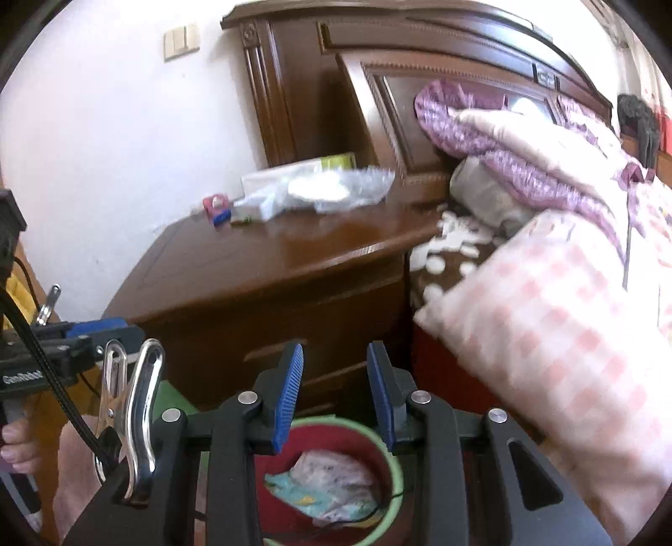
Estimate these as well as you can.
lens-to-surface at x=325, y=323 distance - 13.2 inches
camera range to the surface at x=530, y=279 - 7.0 inches
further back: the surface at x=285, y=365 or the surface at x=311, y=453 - the surface at x=311, y=453
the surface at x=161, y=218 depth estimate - 20.5 inches
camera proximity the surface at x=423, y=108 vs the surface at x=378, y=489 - the surface at x=378, y=489
